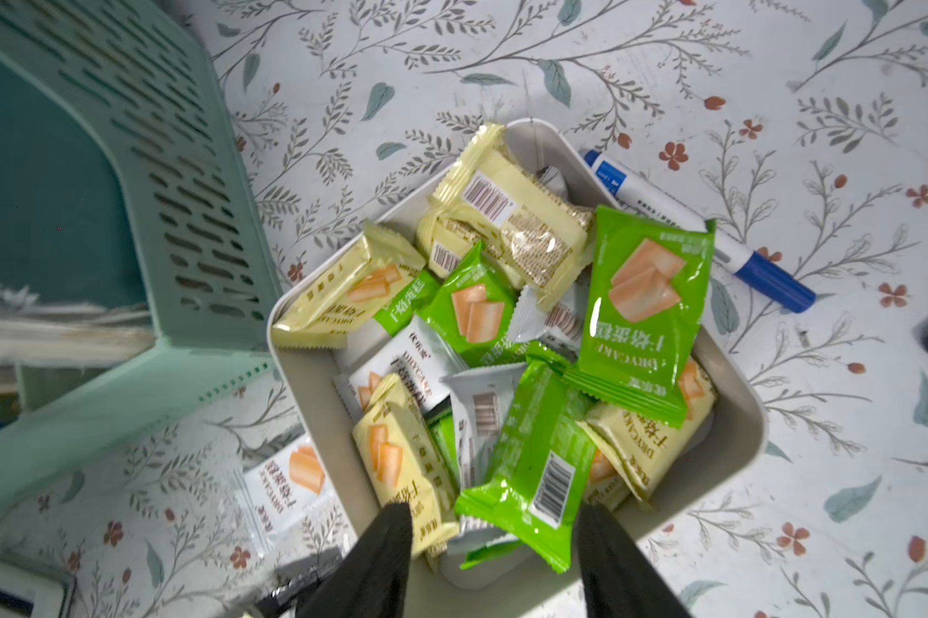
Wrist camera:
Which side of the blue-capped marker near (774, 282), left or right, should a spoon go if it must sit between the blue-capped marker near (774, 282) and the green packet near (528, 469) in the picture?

left

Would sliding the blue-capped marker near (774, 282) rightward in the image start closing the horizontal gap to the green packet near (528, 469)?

no

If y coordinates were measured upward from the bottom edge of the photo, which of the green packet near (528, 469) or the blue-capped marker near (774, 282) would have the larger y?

the blue-capped marker

